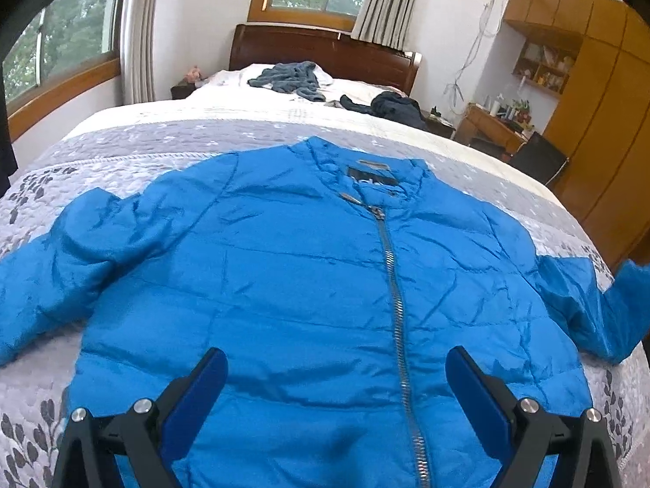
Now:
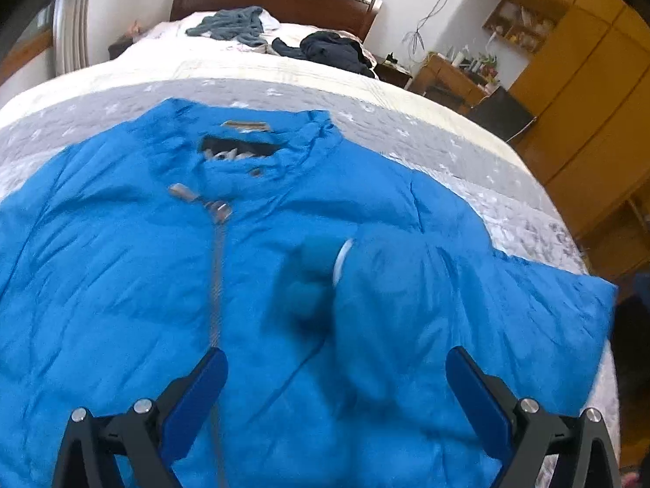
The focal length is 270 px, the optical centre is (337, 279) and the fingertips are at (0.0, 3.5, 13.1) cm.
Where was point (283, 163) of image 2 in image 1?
[407, 190]
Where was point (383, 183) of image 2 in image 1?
[465, 207]
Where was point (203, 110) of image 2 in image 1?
[338, 149]
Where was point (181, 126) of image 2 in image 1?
[330, 157]
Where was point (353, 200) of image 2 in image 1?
[452, 215]
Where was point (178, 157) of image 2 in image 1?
[338, 176]
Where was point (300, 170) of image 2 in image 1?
[418, 195]
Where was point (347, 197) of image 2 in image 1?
[447, 212]
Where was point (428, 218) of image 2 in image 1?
[497, 228]
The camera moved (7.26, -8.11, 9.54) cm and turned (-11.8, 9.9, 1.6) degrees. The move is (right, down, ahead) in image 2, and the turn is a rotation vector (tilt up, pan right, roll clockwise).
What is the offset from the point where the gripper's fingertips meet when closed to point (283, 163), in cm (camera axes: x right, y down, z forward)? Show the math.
In image 1: (407, 190)
Lens distortion: too large to triangulate
Depth ≈ 19.6 cm
Right of the camera ≈ -4.3 cm
Down from the camera ≈ -9.2 cm
Offset = (right, down, depth) - fingertips = (-4.3, -9.2, 19.6) - (0.0, 3.5, 13.1) = (-4.3, -12.7, 6.5) cm
Would closing now pinch that exact spot? no
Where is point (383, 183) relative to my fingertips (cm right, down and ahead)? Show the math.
In image 1: (465, 207)
Lens distortion: too large to triangulate
Depth ≈ 21.8 cm
Right of the camera ≈ 3.9 cm
Down from the camera ≈ -8.3 cm
Offset = (right, down, depth) - fingertips = (3.9, -8.3, 21.8) - (0.0, 3.5, 13.1) = (3.9, -11.8, 8.7) cm
Would closing now pinch that exact spot? no
